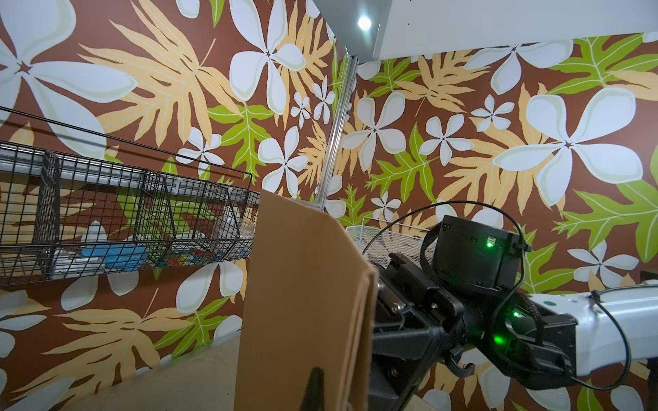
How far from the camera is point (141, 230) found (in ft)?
1.38

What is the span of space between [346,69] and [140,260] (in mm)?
836

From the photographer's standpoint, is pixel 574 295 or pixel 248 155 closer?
pixel 574 295

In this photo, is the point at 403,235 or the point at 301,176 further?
the point at 301,176

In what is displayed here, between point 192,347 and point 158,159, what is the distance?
0.44 m

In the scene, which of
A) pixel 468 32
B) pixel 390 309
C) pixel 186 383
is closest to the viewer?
pixel 390 309

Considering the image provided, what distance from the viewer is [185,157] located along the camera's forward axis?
0.43m

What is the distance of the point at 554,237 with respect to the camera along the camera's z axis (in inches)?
21.07

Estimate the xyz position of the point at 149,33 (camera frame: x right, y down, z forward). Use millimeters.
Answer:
(-287, -256, 369)

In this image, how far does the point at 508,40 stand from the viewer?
2.023ft

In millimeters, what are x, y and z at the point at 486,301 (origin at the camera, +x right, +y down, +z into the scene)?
(152, 88, 219)

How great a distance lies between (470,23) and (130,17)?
82.3 cm

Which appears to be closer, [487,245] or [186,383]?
[487,245]

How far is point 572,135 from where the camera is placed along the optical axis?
1.742ft

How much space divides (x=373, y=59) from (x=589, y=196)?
70.6 centimetres

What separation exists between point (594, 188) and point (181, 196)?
2.901ft

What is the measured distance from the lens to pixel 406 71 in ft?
2.48

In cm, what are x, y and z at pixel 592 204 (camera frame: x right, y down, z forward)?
(58.5, 0.3, 50.6)

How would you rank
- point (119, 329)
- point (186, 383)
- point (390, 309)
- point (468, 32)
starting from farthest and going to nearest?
point (468, 32)
point (186, 383)
point (119, 329)
point (390, 309)

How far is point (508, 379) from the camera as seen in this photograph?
1.840 feet

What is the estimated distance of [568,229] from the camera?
52.4cm

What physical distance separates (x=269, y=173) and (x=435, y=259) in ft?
1.69

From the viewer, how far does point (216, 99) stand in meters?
0.48
